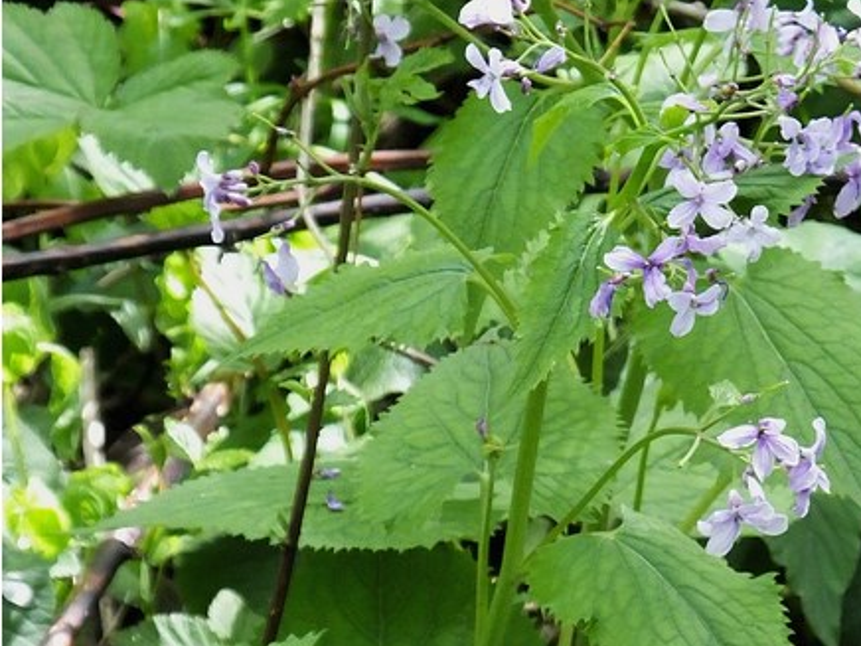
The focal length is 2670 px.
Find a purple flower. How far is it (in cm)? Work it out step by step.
Location: (808, 471)
Opposite edges: (798, 516), (822, 417)
Apparent size = √((822 - 798)² + (516 - 417)²) = 102 px
Physical size ≈ 2.7 cm
Depth = focal length · physical size / apparent size = 2670 · 2.7 / 102 = 70.7 cm
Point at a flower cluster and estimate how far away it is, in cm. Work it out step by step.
Location: (757, 477)
Opposite edges: (711, 554), (814, 417)
Apparent size = √((814 - 711)² + (554 - 417)²) = 171 px
Physical size ≈ 4.6 cm
Depth = focal length · physical size / apparent size = 2670 · 4.6 / 171 = 71.8 cm
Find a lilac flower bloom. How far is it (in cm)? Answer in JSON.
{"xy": [860, 164], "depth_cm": 74.8}
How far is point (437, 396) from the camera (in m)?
0.849
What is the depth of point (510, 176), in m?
0.759
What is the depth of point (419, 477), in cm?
81.3
